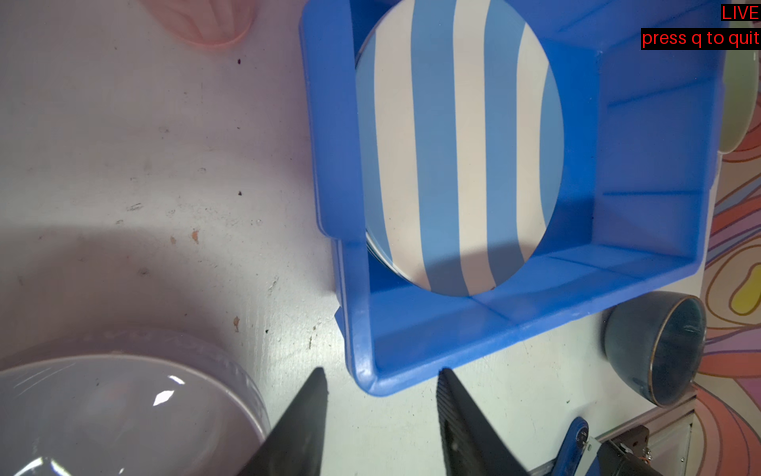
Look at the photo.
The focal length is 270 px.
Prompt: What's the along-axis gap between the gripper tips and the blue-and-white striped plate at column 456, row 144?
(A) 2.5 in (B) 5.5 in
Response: (B) 5.5 in

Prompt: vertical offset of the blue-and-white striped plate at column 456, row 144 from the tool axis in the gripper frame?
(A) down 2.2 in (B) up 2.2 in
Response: (B) up 2.2 in

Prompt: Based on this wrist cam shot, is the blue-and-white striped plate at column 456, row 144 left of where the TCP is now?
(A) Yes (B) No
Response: (B) No

